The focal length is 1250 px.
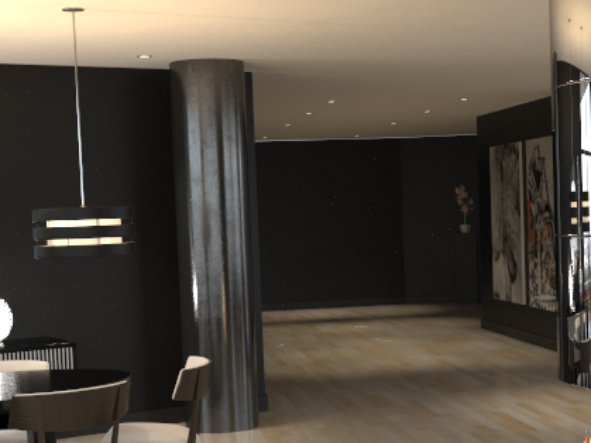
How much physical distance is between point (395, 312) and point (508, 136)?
4.97m

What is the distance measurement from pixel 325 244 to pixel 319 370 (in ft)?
25.8

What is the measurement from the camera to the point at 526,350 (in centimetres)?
1343

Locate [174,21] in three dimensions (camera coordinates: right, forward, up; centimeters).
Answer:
(-70, 735, 115)

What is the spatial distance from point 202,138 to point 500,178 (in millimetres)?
6624

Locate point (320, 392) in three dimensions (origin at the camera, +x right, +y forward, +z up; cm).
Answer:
(23, 1095, -152)

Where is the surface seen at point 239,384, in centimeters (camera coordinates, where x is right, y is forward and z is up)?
(-42, 919, -121)

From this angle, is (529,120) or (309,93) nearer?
(309,93)

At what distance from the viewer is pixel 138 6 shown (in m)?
6.77

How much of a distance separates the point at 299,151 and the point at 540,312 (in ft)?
24.1

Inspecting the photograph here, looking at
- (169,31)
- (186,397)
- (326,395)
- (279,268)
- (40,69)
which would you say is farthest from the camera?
(279,268)

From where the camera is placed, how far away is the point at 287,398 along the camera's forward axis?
1070 cm

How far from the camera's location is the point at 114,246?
660 cm

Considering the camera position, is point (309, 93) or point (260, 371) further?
point (309, 93)

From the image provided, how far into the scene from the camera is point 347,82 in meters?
11.2

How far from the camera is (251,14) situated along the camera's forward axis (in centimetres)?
717

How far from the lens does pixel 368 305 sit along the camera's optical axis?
20.4 meters

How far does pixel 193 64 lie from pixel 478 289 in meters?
12.0

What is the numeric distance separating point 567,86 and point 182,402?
18.4 feet

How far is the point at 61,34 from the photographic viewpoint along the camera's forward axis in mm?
7724

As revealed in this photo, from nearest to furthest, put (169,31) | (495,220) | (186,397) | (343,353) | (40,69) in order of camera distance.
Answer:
(186,397) < (169,31) < (40,69) < (343,353) < (495,220)

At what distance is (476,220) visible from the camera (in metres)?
20.3

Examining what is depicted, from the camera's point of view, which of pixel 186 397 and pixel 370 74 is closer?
pixel 186 397
